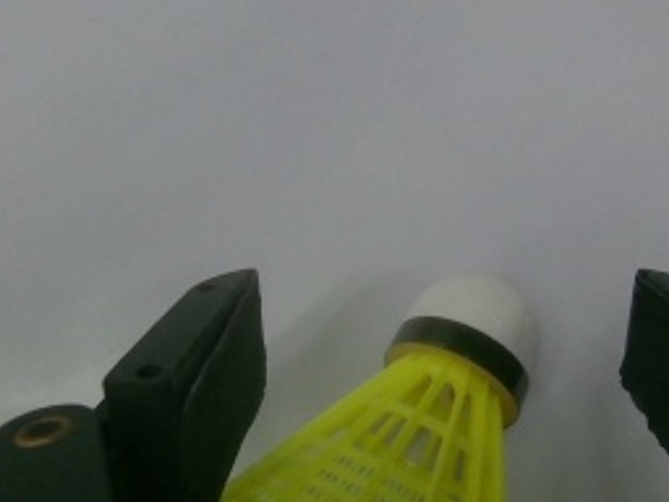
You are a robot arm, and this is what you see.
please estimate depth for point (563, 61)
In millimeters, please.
approximately 144 millimeters
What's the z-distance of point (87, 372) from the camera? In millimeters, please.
approximately 124 millimeters
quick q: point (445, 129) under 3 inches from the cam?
nope
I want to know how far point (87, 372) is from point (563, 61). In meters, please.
approximately 0.136 meters
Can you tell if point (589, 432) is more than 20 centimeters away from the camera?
nope
